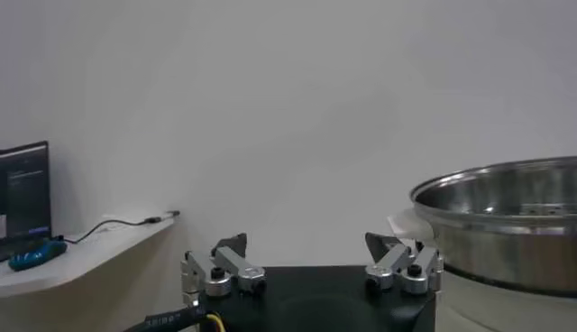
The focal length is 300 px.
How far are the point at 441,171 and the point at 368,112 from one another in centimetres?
22.1

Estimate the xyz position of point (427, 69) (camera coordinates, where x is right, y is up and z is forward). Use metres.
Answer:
(0.319, 0.233, 0.678)

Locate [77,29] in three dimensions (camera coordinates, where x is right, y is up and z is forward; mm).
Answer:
(-527, 351, 733)

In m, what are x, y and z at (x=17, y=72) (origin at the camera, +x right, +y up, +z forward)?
(-0.694, 0.251, 0.756)

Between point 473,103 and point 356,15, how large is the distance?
0.335 m

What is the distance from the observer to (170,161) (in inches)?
29.31

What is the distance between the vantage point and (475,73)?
0.669 m

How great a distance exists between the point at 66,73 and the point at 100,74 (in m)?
0.092

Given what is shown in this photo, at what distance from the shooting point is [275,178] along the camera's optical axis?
2.391 feet

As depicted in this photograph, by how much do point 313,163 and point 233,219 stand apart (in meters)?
0.242

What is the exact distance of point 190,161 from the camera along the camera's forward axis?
0.741 m

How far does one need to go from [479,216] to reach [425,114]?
459 mm

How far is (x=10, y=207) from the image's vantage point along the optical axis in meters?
0.740

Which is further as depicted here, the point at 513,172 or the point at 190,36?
the point at 190,36

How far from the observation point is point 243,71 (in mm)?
711

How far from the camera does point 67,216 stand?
0.780 m

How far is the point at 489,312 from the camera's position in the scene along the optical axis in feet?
0.968

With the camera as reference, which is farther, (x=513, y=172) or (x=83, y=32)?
(x=83, y=32)

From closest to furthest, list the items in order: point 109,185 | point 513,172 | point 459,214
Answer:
point 459,214, point 513,172, point 109,185

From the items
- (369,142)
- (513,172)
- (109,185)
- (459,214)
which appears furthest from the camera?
(109,185)

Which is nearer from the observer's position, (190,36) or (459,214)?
(459,214)

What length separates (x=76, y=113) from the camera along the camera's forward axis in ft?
2.471

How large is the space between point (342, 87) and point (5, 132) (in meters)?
0.875
